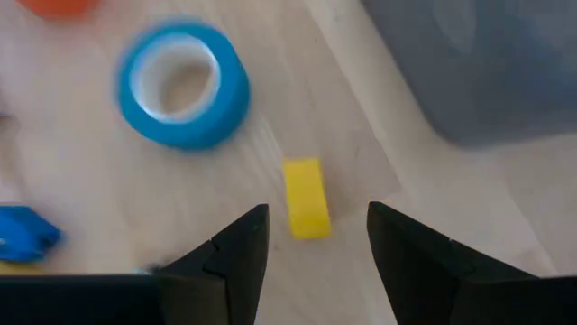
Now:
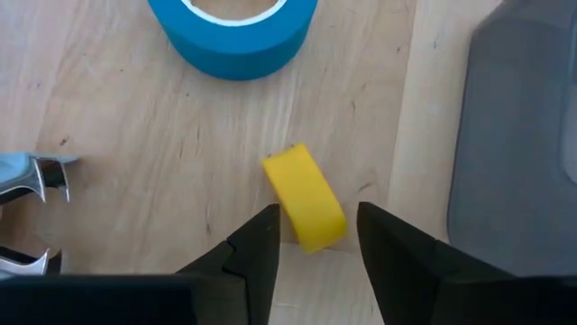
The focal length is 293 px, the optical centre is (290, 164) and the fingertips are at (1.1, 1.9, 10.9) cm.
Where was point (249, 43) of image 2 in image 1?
[216, 114]
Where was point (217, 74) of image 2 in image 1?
[210, 144]
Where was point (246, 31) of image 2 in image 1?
[211, 109]
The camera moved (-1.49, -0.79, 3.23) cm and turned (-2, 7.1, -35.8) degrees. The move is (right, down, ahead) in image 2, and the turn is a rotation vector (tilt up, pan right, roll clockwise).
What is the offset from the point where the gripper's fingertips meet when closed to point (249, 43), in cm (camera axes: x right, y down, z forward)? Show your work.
Match in image 1: (216, 114)
Lens distortion: small
Without the rotation = (216, 114) rotated by (2, -7.1, 35.8) degrees = (226, 56)
Shift in x = 226 - 249 = -23 px
Pixels from centre = 226 - 290 = -64 px
Depth = (focal length · move right - pixels from centre · move ahead) / shift = (293 · (-1.49) - (-64) · 3.23) / (-23) = (-436.57 - (-206.72)) / (-23) = -229.85 / (-23) = 10.0 cm
Right of the camera = (x - centre x) · depth / focal length = (249 - 290) · 10.0 / 293 = -1.4 cm
Down from the camera = (y - centre y) · depth / focal length = (43 - 164) · 10.0 / 293 = -4.1 cm
From the fingertips = (right, down, depth) - fingertips = (-1.4, -4.1, 10.0) - (1.1, 1.9, 10.9) = (-2.5, -6.0, -0.9) cm
Between the fingers? no
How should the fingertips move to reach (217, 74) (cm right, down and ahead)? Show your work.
Match in image 1: (210, 144)
Lens distortion: small
Without the rotation = (210, 144) rotated by (2, -7.1, 35.8) degrees = (203, 77)
Shift in x = 203 - 217 = -14 px
Pixels from centre = 203 - 290 = -87 px
Depth = (focal length · move right - pixels from centre · move ahead) / shift = (293 · (-1.49) - (-87) · 3.23) / (-14) = (-436.57 - (-281.01)) / (-14) = -155.56 / (-14) = 11.1 cm
Right of the camera = (x - centre x) · depth / focal length = (217 - 290) · 11.1 / 293 = -2.8 cm
Down from the camera = (y - centre y) · depth / focal length = (74 - 164) · 11.1 / 293 = -3.4 cm
From the fingertips = (right, down, depth) - fingertips = (-2.8, -3.4, 11.1) - (1.1, 1.9, 10.9) = (-3.9, -5.3, 0.2) cm
Between the fingers? no
